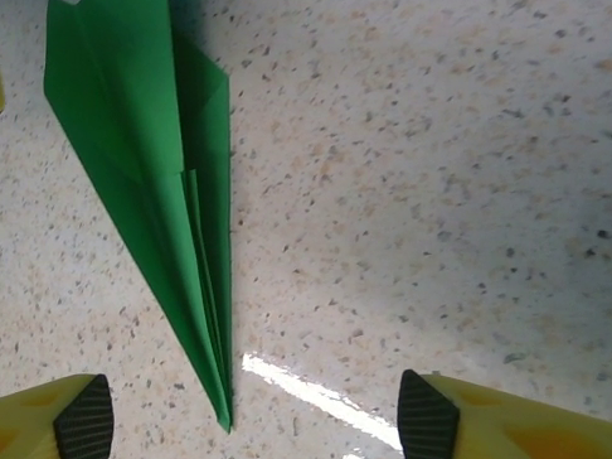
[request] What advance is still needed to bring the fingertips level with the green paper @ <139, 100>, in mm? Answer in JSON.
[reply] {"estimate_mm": 133}
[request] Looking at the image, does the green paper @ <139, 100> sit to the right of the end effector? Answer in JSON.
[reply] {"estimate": false}
